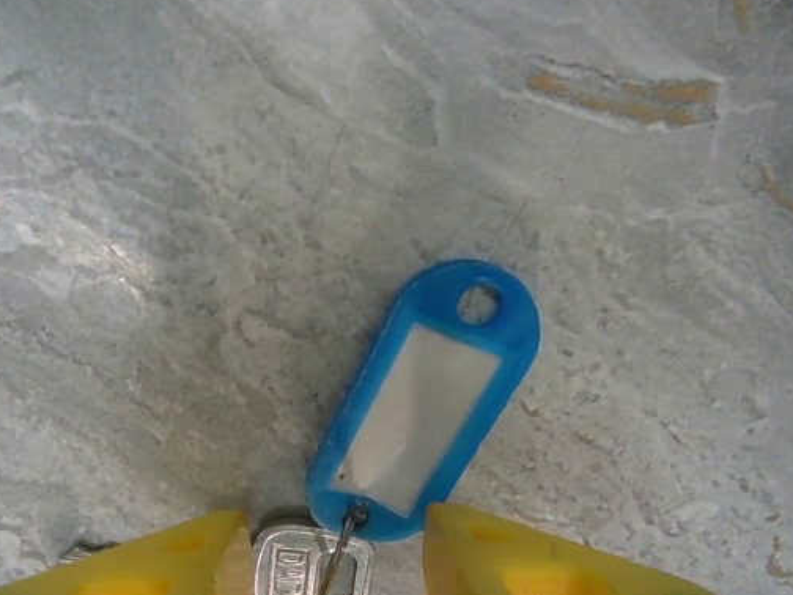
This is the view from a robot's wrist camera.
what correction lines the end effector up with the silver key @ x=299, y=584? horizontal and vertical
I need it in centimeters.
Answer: 0.7 cm to the left and 1.8 cm down
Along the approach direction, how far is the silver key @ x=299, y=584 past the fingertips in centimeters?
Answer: 0.6 cm
